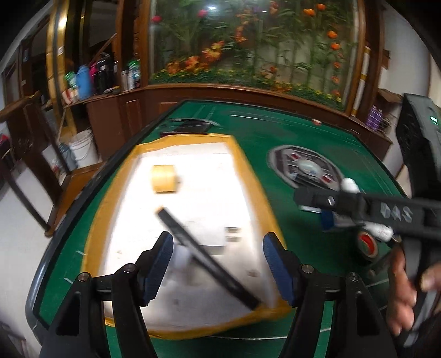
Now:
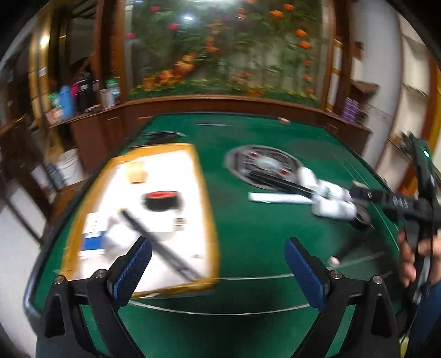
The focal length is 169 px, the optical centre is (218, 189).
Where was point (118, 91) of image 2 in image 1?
[138, 74]
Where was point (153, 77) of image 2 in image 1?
[178, 63]
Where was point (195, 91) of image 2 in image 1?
[220, 81]
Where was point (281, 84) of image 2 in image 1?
[308, 83]
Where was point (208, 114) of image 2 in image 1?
[239, 105]
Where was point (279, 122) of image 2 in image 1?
[311, 122]
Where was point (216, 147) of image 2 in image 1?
[256, 142]
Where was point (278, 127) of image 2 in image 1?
[312, 129]
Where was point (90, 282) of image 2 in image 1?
on the gripper
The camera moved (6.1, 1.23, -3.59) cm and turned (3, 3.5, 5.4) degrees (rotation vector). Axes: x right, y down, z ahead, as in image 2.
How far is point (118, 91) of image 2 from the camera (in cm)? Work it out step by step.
In image 1: (138, 74)
Lens distortion: too large to triangulate
Estimated depth: about 110.3 cm
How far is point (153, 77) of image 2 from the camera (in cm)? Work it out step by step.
In image 1: (178, 63)
Lens distortion: too large to triangulate
Estimated depth: about 109.8 cm
